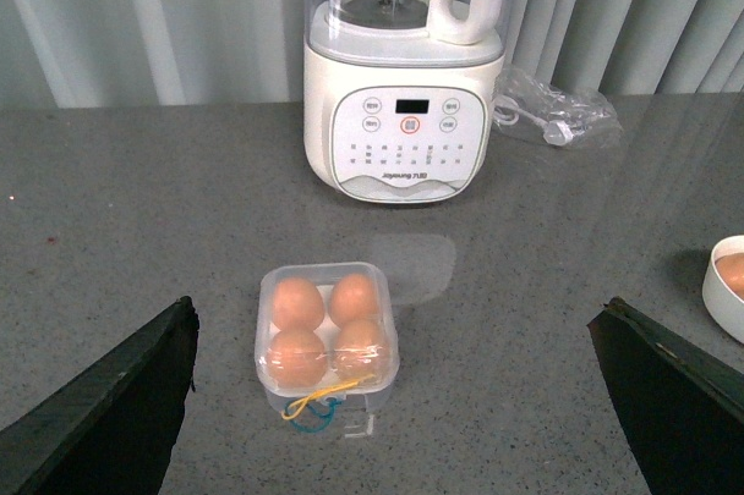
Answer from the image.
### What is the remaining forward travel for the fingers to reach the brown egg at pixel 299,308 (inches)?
Around 7.8 in.

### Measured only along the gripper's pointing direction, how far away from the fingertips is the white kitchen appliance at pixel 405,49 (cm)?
Around 39.6 cm.

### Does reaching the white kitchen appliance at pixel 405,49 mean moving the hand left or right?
Right.

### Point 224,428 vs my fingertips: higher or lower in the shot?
Lower.

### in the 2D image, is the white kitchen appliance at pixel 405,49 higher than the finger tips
Yes.

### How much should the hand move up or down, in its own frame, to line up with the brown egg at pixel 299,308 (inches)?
6.7 in down.

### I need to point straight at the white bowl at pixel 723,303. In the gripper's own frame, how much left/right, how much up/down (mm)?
307 mm to the right / 202 mm down.

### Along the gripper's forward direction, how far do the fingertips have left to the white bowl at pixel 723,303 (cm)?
Around 23.8 cm.

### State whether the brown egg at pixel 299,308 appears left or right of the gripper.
Left.

